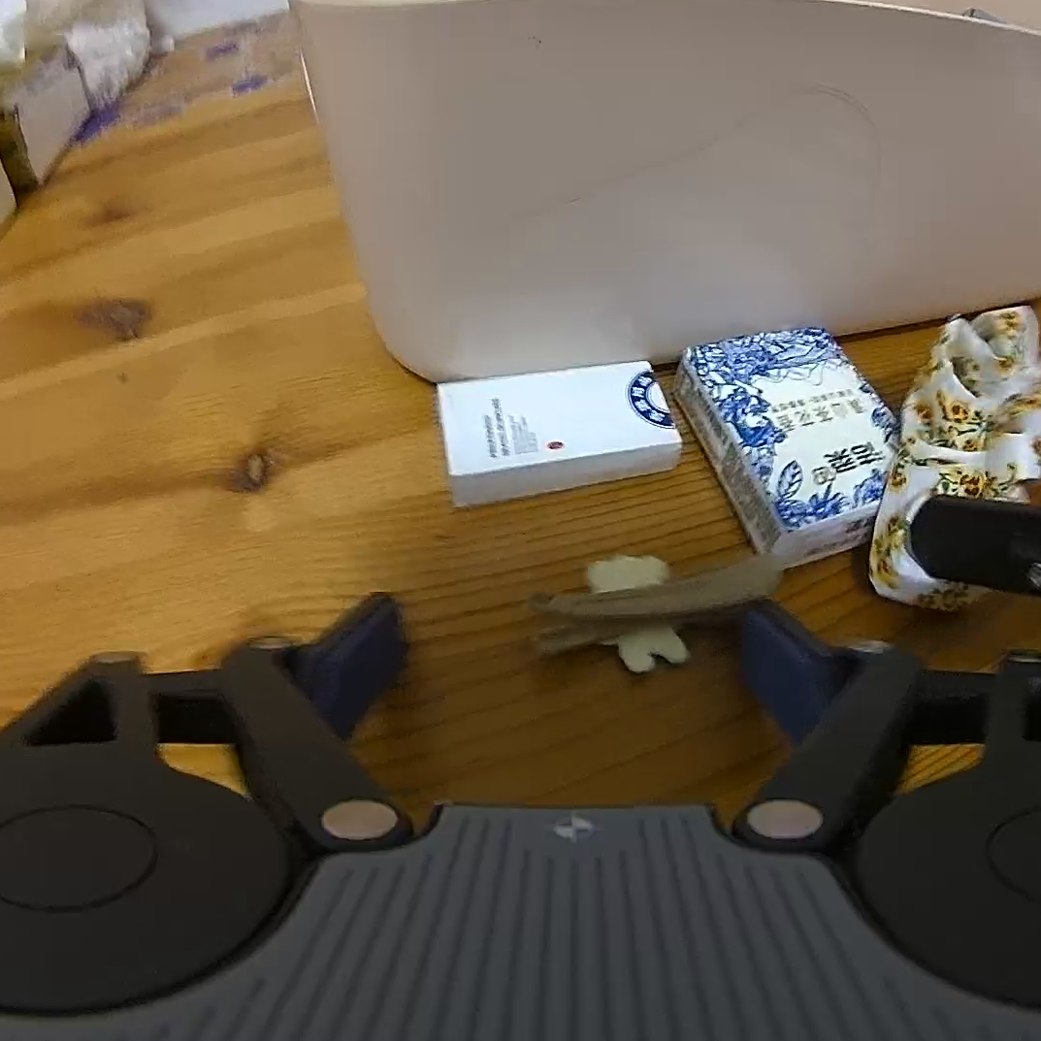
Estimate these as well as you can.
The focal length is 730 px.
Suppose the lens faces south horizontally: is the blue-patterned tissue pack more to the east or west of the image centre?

west

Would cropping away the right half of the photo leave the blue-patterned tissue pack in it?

no

